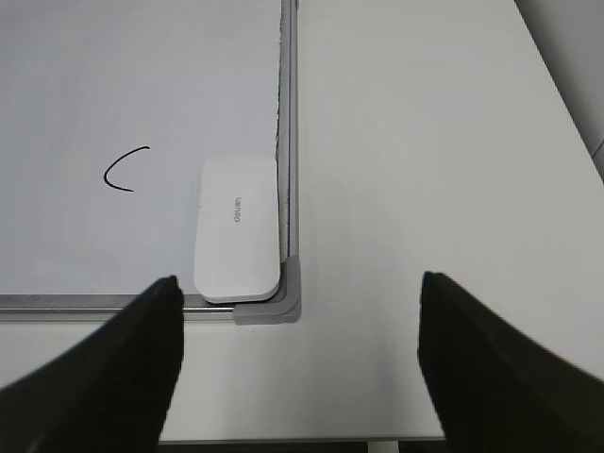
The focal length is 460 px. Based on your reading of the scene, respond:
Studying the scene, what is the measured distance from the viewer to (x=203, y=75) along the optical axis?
0.488m

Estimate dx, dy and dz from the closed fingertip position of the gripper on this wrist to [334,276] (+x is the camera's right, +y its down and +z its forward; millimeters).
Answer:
(24, 26, 230)

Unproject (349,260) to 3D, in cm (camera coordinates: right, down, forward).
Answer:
(3.5, 4.0, 36.0)

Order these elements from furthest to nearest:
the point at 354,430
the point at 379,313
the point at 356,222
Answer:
the point at 356,222
the point at 379,313
the point at 354,430

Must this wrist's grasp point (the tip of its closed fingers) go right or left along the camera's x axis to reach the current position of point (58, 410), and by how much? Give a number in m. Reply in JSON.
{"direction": "left", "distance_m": 0.034}

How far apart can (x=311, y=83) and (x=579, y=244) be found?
0.292 m

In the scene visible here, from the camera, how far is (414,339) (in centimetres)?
32.1

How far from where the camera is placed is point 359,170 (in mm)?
417

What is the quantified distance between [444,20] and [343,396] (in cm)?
46.2

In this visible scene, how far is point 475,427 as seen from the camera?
0.286ft

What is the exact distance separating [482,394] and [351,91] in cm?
43.1

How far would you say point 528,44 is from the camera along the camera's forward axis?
0.532 metres

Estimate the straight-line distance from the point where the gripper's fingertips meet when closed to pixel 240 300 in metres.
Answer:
0.204

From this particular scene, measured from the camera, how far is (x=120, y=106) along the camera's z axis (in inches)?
18.13

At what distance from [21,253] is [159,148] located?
140 mm

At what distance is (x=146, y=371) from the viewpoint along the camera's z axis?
0.312 ft

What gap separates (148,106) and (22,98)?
0.427 ft

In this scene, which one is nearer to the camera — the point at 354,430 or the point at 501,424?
the point at 501,424

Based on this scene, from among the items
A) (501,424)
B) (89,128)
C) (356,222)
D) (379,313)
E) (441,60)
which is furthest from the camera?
(441,60)

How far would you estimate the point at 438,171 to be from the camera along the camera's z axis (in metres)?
0.415

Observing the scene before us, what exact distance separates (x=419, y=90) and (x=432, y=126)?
56 millimetres

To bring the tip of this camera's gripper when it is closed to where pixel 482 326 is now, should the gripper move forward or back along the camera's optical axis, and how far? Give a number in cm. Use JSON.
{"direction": "back", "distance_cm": 3.1}

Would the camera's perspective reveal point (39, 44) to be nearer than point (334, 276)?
No

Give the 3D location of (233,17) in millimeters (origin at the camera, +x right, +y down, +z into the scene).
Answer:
(-85, -230, 559)

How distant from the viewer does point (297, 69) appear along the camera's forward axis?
0.508 metres

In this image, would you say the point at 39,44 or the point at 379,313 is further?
the point at 39,44

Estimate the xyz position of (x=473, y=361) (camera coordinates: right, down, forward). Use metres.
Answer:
(0.032, 0.029, 0.087)
